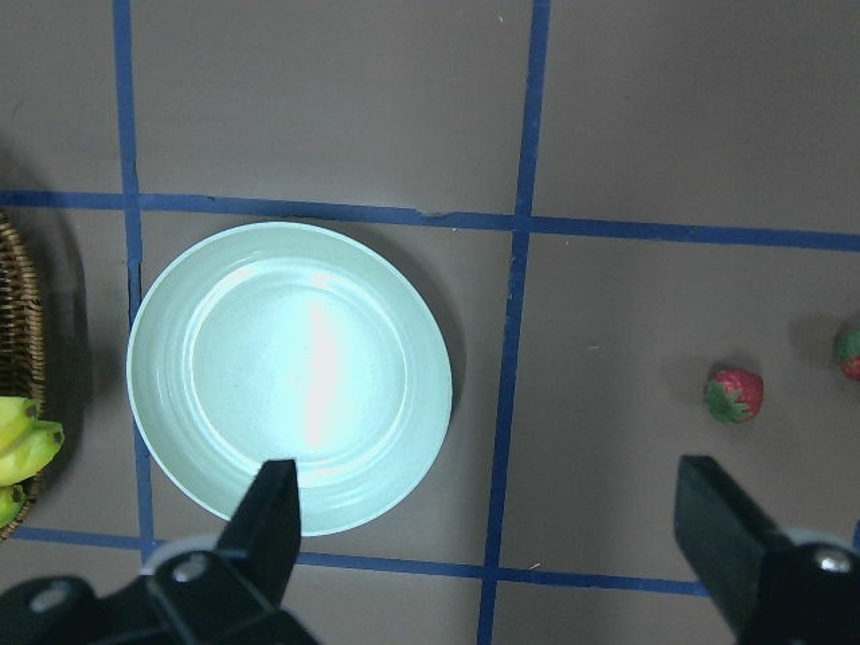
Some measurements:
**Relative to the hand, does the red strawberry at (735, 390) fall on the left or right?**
Right.

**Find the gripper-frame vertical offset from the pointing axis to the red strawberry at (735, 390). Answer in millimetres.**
Down 44 millimetres.

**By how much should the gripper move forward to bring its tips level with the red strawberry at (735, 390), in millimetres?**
204 millimetres.

